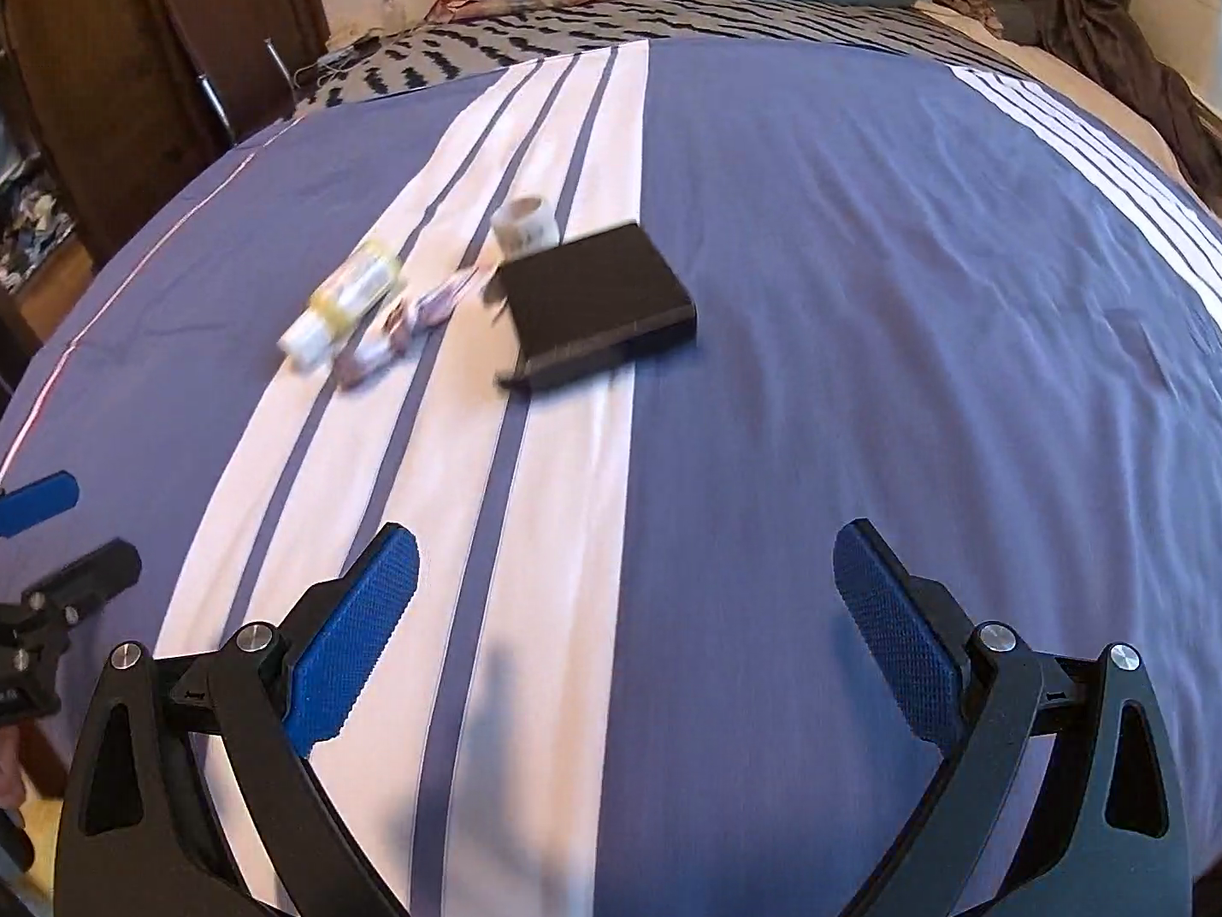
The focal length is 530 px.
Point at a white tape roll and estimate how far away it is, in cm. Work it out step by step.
Location: (525, 221)
Endpoints: (494, 234), (554, 216)
Size in pixels = √((554 - 494)² + (234 - 216)²) = 63 px
True size ≈ 3.4 cm
Distance from the camera = focal length × true size / size in pixels = 530 × 3.4 / 63 = 28.6 cm
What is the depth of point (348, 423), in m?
0.22
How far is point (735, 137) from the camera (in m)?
0.37
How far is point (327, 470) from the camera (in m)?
0.20
